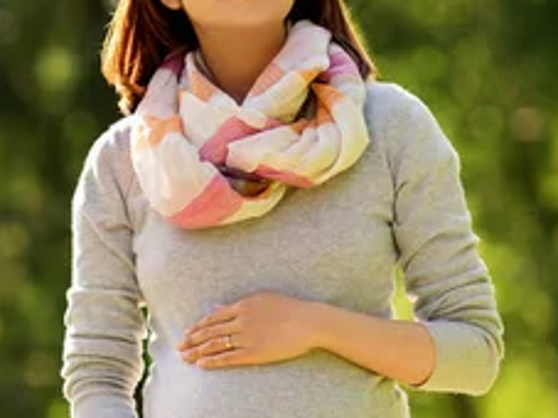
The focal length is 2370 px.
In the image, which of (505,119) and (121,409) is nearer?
(121,409)

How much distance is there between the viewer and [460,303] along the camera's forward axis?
131 inches

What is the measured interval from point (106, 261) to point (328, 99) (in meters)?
0.41

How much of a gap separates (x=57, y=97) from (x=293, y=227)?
16.3 m

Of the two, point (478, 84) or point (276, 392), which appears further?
point (478, 84)

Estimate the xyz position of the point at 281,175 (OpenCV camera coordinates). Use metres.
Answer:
(0.00, -0.04, 3.15)

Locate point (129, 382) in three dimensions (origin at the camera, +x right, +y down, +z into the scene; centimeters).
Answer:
(-22, 25, 341)

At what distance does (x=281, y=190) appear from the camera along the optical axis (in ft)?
10.5

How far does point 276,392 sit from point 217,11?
1.80 ft

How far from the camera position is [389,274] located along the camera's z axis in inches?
131

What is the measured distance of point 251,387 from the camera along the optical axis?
127 inches

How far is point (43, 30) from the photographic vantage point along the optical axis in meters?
19.3

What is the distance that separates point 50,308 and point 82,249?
15511mm

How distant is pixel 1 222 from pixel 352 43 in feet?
53.5

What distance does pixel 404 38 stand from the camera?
20.7 metres

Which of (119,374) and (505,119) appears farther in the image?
(505,119)

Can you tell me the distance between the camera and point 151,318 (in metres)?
3.38

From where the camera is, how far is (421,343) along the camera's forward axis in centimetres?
322

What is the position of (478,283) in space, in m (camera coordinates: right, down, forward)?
(0.28, 0.10, 3.34)

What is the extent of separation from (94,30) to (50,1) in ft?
1.54

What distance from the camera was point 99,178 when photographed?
3385 millimetres
